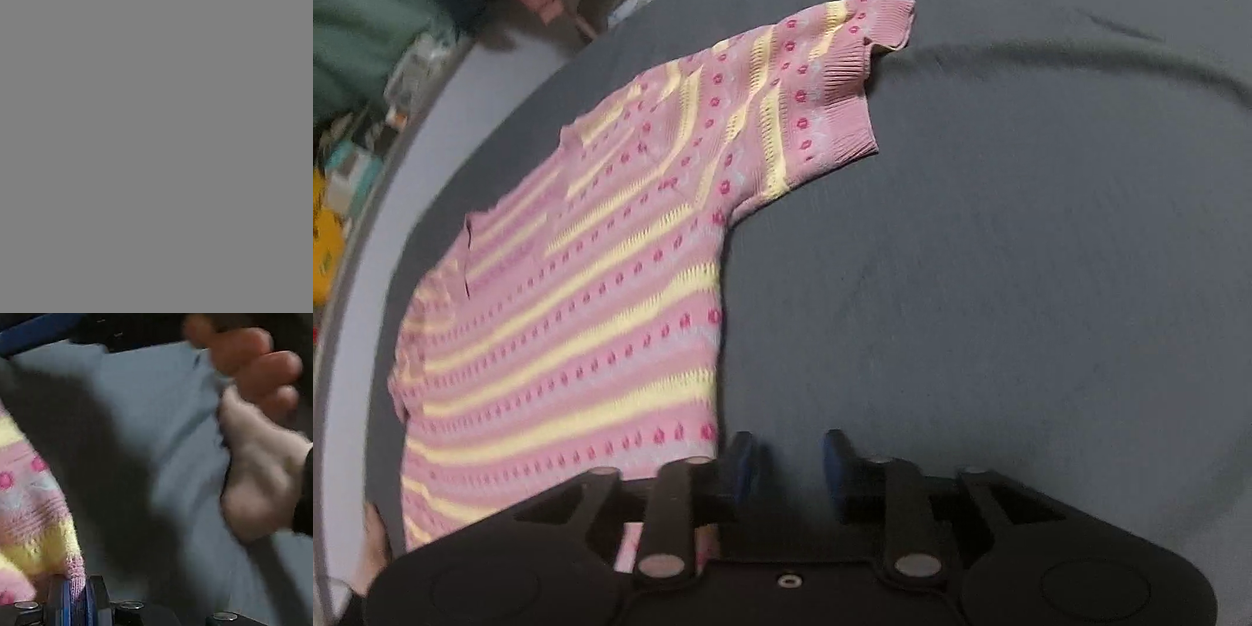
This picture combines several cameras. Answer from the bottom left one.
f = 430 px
**What distance separates the surface at column 202, row 581 from the surface at column 180, row 525 in centimeters?**
The actual distance between the surface at column 202, row 581 and the surface at column 180, row 525 is close to 4.1 centimetres.

**From this vantage point, how far off is the surface at column 202, row 581 in centimeters?**
The surface at column 202, row 581 lies at roughly 27.9 centimetres from the camera.

**Where along the depth axis is the surface at column 83, row 413, counting from the camera in centimeters?**
The camera sees the surface at column 83, row 413 at a depth of 29.1 centimetres.

**What is the distance between the surface at column 184, row 411 and the surface at column 115, row 406, measured point to point in centimeters?**
The estimated distance from the surface at column 115, row 406 to the surface at column 184, row 411 is 9.8 centimetres.

**What's the camera depth reading for the surface at column 115, row 406 in centimeters?**
The estimated depth of the surface at column 115, row 406 from the camera is 32.4 centimetres.

